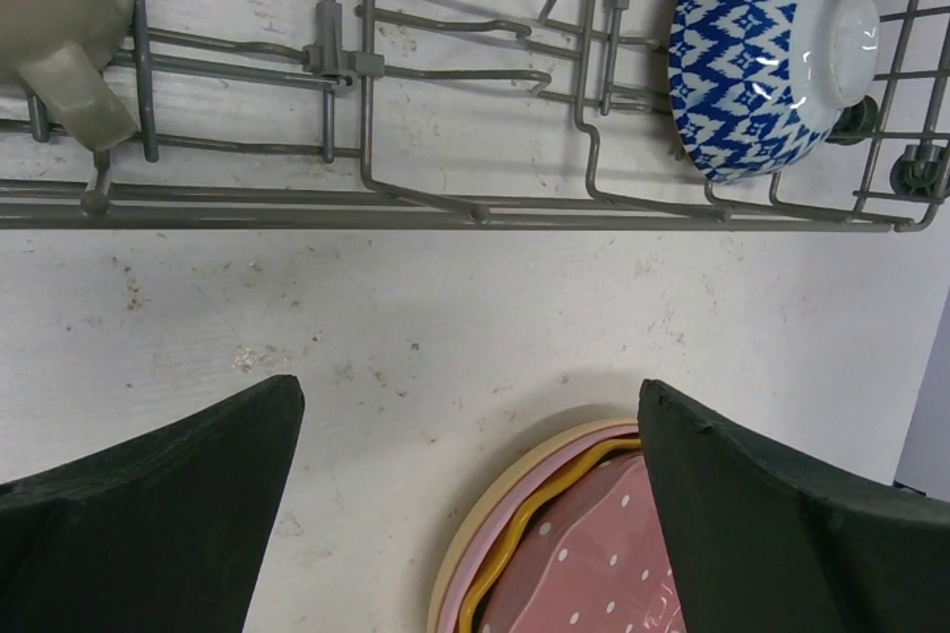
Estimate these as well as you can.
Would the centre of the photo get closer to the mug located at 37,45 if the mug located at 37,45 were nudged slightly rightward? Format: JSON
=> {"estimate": "yes"}
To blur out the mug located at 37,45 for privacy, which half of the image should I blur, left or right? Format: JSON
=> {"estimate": "left"}
